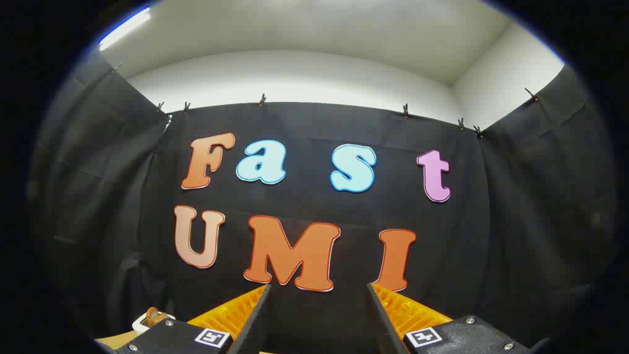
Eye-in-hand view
(1) Does the surface at column 370, row 341 lie beyond 100 centimetres of the camera? Reply YES or NO.
Solution: NO
(2) Which one is less deep in the scene, the surface at column 438, row 87 or the surface at column 276, row 290?
Solution: the surface at column 276, row 290
(3) The surface at column 361, row 86 vs the surface at column 350, row 146: how much deeper into the scene is the first? In cm, please.
Solution: 71.4 centimetres
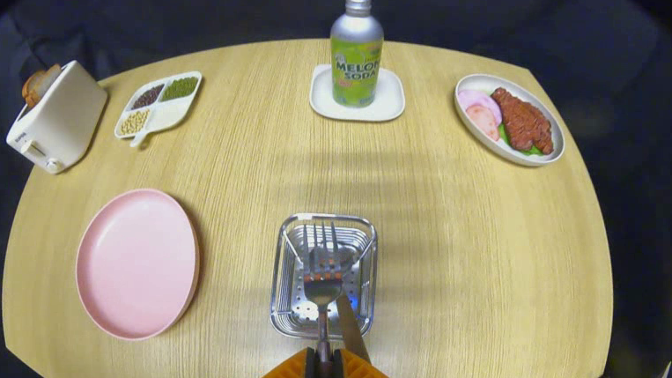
(4) Does the table located at column 458, row 260 lie beyond 53 centimetres of the camera? Reply YES or NO.
Solution: NO
(5) Which one is less deep in the scene, the soda bottle located at column 356, row 53 or the surface at column 368, row 119?
Solution: the soda bottle located at column 356, row 53
(6) The surface at column 564, row 161 vs the pink plate located at column 138, row 263: how much deeper into the scene is the first? In cm, please.
Solution: 6.8 centimetres
